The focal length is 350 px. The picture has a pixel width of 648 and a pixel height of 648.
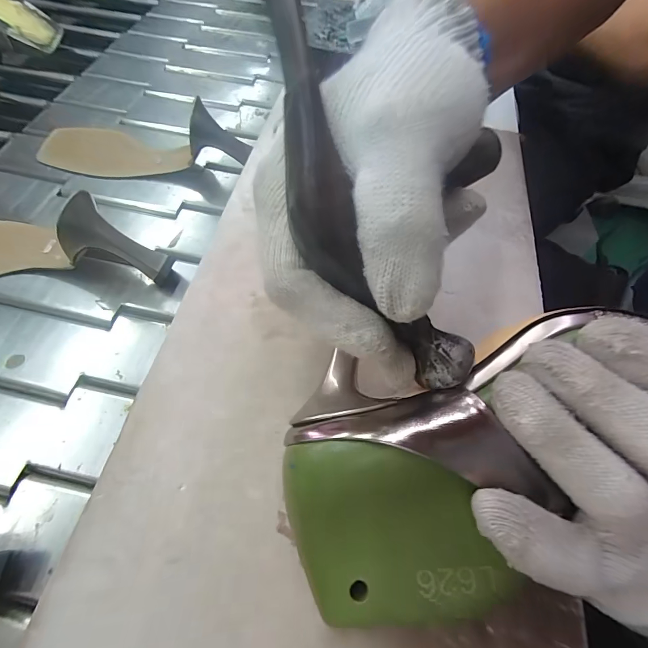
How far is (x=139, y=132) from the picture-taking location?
413 millimetres

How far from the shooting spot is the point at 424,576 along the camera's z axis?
144 mm

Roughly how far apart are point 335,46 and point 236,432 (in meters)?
0.386

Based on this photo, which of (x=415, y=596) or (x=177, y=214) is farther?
(x=177, y=214)

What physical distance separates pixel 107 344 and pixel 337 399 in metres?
0.210

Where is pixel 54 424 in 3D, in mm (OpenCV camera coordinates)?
(-188, 70, 246)

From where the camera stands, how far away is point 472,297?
0.255m

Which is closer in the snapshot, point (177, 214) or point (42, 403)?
point (42, 403)

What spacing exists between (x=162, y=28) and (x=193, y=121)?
1.187 ft

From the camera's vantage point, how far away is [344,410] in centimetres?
15.9

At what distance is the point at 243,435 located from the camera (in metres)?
0.194

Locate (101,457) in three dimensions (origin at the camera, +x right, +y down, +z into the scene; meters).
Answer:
(-0.148, 0.088, 0.234)

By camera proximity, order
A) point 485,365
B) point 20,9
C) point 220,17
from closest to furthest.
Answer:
1. point 485,365
2. point 20,9
3. point 220,17

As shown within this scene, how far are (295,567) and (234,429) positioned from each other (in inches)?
2.89

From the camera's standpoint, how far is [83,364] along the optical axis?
0.879 feet

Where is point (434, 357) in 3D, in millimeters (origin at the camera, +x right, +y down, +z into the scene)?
(48, 14, 152)

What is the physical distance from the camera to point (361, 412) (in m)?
0.158

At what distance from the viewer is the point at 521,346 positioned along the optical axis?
0.159 meters

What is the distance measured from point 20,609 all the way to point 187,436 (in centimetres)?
13.7

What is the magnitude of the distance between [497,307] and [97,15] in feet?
2.485

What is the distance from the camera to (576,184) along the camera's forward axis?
71.4cm

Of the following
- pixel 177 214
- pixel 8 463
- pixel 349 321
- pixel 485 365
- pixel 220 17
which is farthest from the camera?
pixel 220 17

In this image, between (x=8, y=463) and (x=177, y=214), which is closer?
(x=8, y=463)
